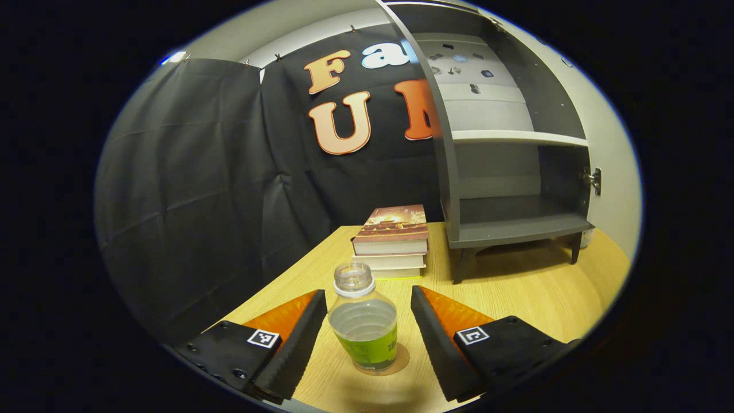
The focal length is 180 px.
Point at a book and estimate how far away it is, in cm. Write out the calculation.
Pixel: (393, 231)
Endpoints: (359, 230), (427, 229)
Size in the image = sqrt((427 - 359)^2 + (230 - 229)^2) = 68 px
True size: about 16.6 cm
Distance = focal length * true size / size in the image = 180 * 16.6 / 68 = 43.9 cm
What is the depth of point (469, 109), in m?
0.43
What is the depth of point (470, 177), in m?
0.47
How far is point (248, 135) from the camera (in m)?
0.71
